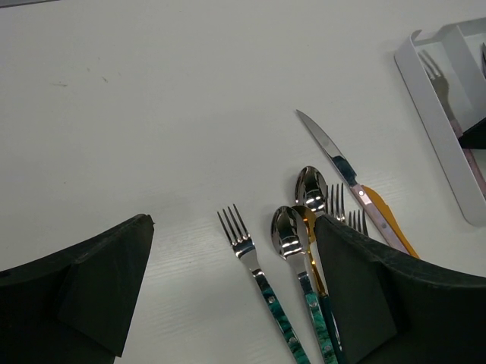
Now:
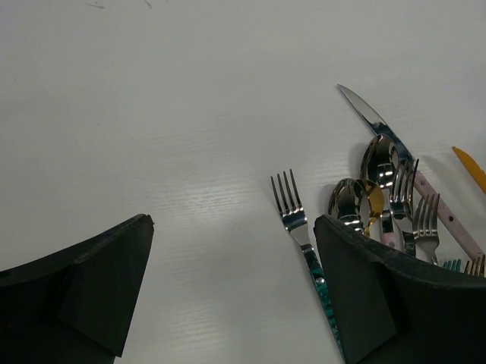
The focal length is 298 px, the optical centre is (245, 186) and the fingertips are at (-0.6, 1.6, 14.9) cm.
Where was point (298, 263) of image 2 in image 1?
[250, 286]
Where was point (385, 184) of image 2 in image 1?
[317, 207]
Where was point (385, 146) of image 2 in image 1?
[312, 176]
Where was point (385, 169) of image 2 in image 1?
[315, 194]
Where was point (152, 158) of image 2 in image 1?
[115, 207]
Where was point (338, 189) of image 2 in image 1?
[276, 216]
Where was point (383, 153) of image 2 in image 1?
[311, 182]
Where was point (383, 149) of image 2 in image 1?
[310, 178]
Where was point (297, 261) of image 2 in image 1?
[249, 284]
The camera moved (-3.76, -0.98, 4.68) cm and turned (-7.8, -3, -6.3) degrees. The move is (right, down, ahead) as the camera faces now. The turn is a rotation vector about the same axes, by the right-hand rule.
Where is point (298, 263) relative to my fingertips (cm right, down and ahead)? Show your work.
In image 1: (250, 286)
Lens distortion: small
With the camera's turn undone = (250, 286) rotated by (7.8, 3, 6.3) degrees = (257, 244)
Shift in x = 257 - 298 = -41 px
Pixels from centre = 257 - 245 = 12 px
Depth = (focal length · move right - pixels from centre · move ahead) / shift = (298 · (-3.76) - 12 · 4.68) / (-41) = (-1120.48 - 56.16) / (-41) = -1176.64 / (-41) = 28.7 cm
Right of the camera = (x - centre x) · depth / focal length = (298 - 245) · 28.7 / 298 = 5.1 cm
Down from the camera = (y - centre y) · depth / focal length = (263 - 186) · 28.7 / 298 = 7.4 cm
Offset = (right, down, depth) - fingertips = (5.1, 7.4, 28.7) - (-0.6, 1.6, 14.9) = (5.7, 5.8, 13.8) cm
Between the fingers? no
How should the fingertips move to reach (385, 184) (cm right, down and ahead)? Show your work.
In image 1: (317, 207)
Lens distortion: small
With the camera's turn undone = (317, 207) rotated by (7.8, 3, 6.3) degrees = (333, 175)
Shift in x = 333 - 385 = -52 px
Pixels from centre = 333 - 245 = 88 px
Depth = (focal length · move right - pixels from centre · move ahead) / shift = (298 · (-3.76) - 88 · 4.68) / (-52) = (-1120.48 - 411.84) / (-52) = -1532.32 / (-52) = 29.5 cm
Right of the camera = (x - centre x) · depth / focal length = (385 - 245) · 29.5 / 298 = 13.9 cm
Down from the camera = (y - centre y) · depth / focal length = (184 - 186) · 29.5 / 298 = -0.2 cm
Offset = (right, down, depth) - fingertips = (13.9, -0.2, 29.5) - (-0.6, 1.6, 14.9) = (14.5, -1.8, 14.6) cm
Between the fingers? no
